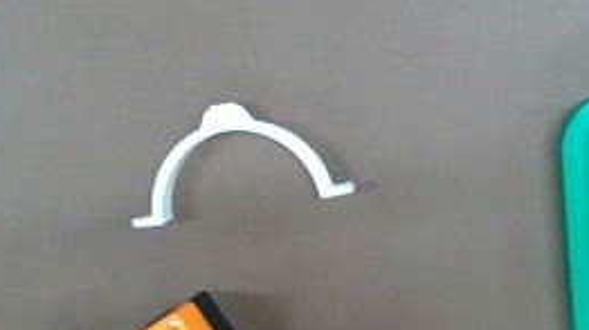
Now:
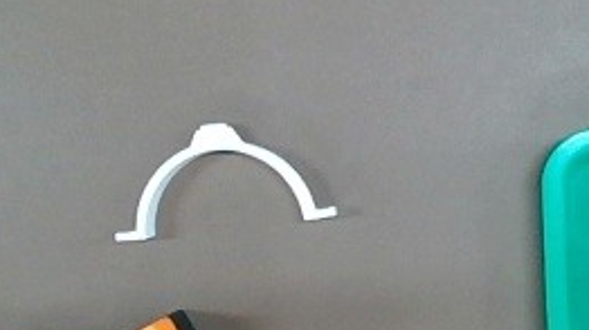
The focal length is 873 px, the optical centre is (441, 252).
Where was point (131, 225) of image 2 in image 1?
[147, 210]
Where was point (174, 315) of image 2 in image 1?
[197, 298]
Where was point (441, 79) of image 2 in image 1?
[454, 45]
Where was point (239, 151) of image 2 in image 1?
[251, 130]
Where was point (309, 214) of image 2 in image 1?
[326, 191]
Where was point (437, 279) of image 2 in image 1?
[459, 249]
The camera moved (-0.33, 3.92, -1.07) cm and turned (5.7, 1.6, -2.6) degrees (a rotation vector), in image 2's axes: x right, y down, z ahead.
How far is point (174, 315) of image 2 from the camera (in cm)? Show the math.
Match in image 1: (197, 298)
Lens distortion: small
With the camera's turn undone = (197, 298) rotated by (-5.7, -1.6, 2.6) degrees = (164, 375)
Disparity in y = 375 - 315 = 60 px
Pixels from centre = 375 - 252 = 123 px
Depth = (focal length × move down - pixels from centre × move ahead) / disparity = (873 × 3.92 - 123 × (-1.07)) / 60 = (3422.16 - (-131.61)) / 60 = 3553.77 / 60 = 59.2 cm
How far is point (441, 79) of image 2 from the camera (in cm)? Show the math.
Match in image 1: (454, 45)
Lens distortion: small
With the camera's turn undone = (454, 45) rotated by (-5.7, -1.6, 2.6) degrees = (437, 135)
Disparity in y = 135 - 79 = 56 px
Pixels from centre = 135 - 252 = -117 px
Depth = (focal length × move down - pixels from centre × move ahead) / disparity = (873 × 3.92 - (-117) × (-1.07)) / 56 = (3422.16 - 125.19) / 56 = 3296.97 / 56 = 58.9 cm
